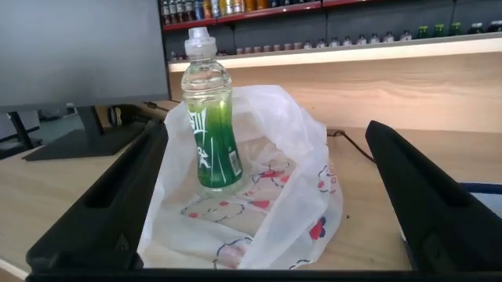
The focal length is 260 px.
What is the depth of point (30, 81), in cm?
65.0
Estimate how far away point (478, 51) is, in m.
0.40
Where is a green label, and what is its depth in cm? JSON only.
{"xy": [218, 160], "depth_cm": 38.7}
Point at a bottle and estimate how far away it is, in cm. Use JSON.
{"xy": [206, 82], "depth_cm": 34.9}
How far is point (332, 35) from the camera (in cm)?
181.2
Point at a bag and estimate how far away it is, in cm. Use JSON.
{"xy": [265, 229], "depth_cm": 25.1}
